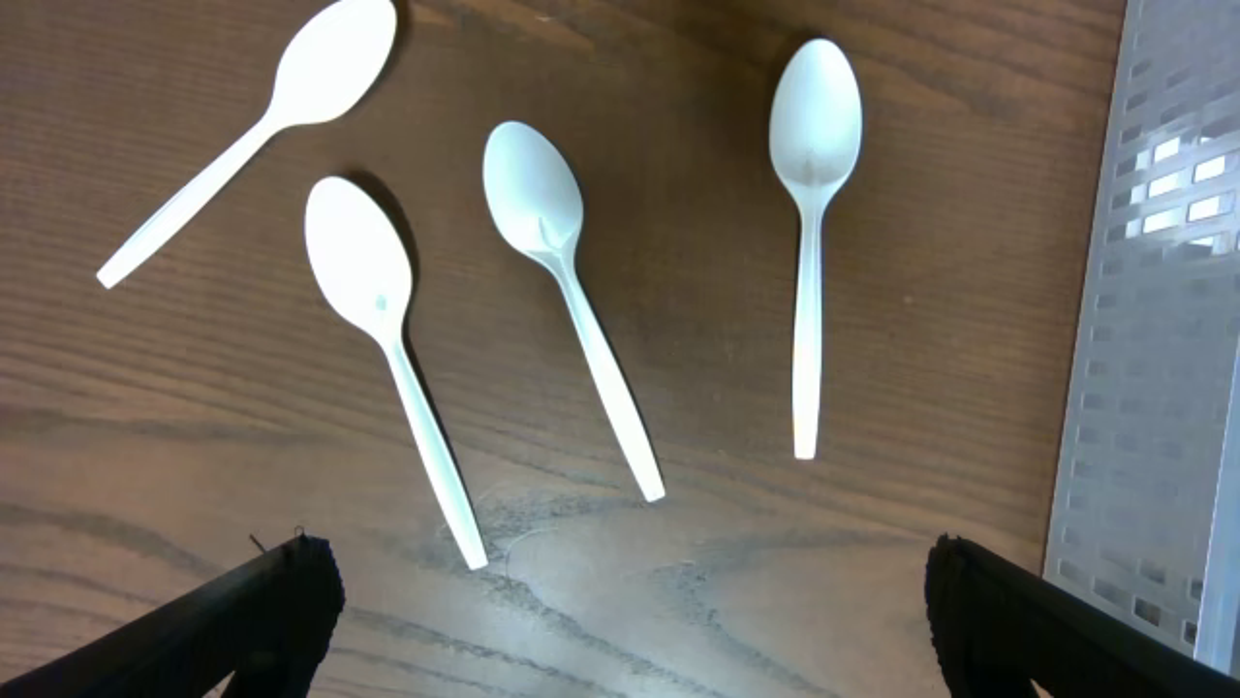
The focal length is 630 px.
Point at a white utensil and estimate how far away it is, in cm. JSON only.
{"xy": [338, 49], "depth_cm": 25.4}
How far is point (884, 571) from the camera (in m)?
0.264
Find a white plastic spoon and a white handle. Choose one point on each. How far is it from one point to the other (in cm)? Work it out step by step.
White plastic spoon: at (816, 113), depth: about 25.3 cm
White handle: at (429, 437), depth: about 26.2 cm
Gap in the image plane: about 20.6 cm
Depth gap = 26.2 - 25.3 = 0.9 cm
Straight-line distance = sqrt(gap in the image plane^2 + depth gap^2) = sqrt(20.6^2 + 0.9^2) = 20.6 cm
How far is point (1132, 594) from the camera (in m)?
0.213
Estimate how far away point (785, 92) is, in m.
0.254
